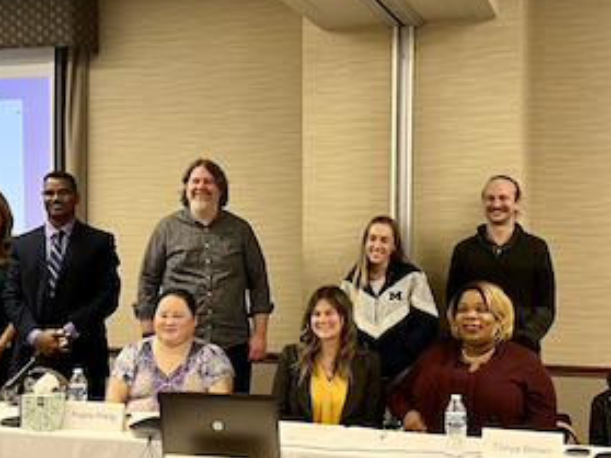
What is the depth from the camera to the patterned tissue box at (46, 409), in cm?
309.0
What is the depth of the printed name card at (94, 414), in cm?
311.1
